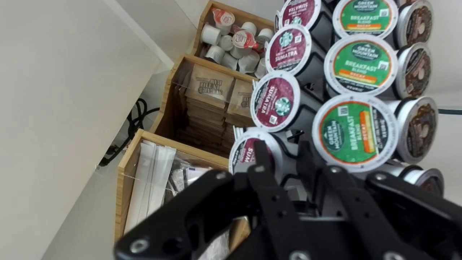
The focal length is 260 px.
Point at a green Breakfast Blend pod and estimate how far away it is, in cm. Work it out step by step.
Pixel: (355, 135)
Edges: (352, 94), (357, 172)
Size in the image = sqrt((357 - 352)**2 + (172 - 94)**2) = 78 px
Real size ~ 4.6 cm
Depth = focal length * real size / size in the image = 260 * 4.6 / 78 = 15.3 cm
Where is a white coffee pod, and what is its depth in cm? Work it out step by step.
Pixel: (210, 34)
Edges: (201, 32), (220, 37)
Size in the image = sqrt((220 - 201)**2 + (37 - 32)**2) = 20 px
Real size ~ 3.3 cm
Depth = focal length * real size / size in the image = 260 * 3.3 / 20 = 42.9 cm
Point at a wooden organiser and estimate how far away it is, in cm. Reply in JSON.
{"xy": [243, 16], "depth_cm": 46.0}
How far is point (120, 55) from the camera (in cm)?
41.1
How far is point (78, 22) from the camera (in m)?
0.36
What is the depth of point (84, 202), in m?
0.79
